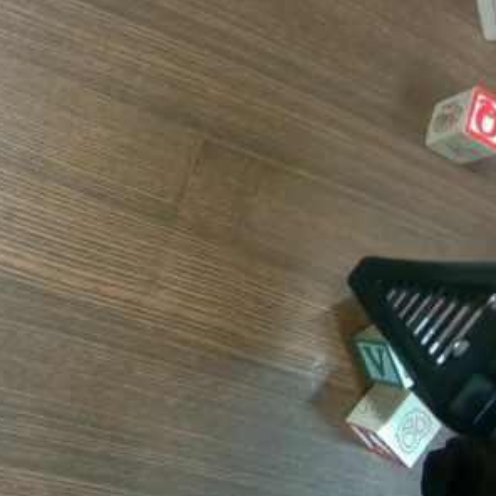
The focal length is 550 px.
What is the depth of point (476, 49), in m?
0.346
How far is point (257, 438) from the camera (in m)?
0.289
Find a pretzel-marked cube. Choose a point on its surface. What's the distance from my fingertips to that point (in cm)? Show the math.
Where the fingertips would meet: pixel (173, 467), depth ≈ 9.5 cm
Pretzel-marked cube: pixel (473, 114), depth ≈ 30.4 cm
Forward = object depth − fingertip depth = 30.4 − 9.5 = 20.9 cm
Right of the fingertips ≈ 16.7 cm
Down from the fingertips ≈ -12.4 cm
Straight-line distance = √(forward² + right² + down²) = √(20.9² + 16.7² + (-12.4)²) = 29.5 cm
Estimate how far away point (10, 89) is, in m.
0.257
